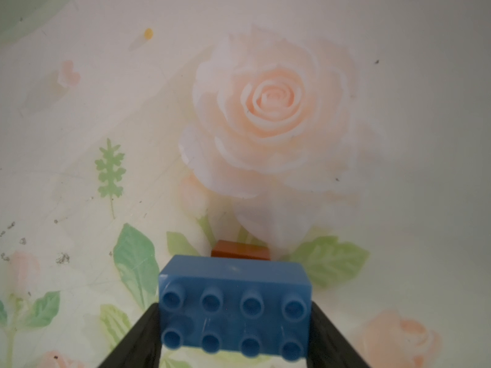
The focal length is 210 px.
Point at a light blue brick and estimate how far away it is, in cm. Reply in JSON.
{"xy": [234, 304], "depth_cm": 8.3}
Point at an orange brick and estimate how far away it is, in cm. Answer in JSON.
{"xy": [226, 249], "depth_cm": 12.0}
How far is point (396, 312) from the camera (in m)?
0.12
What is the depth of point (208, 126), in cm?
12.8
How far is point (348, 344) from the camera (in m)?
0.07
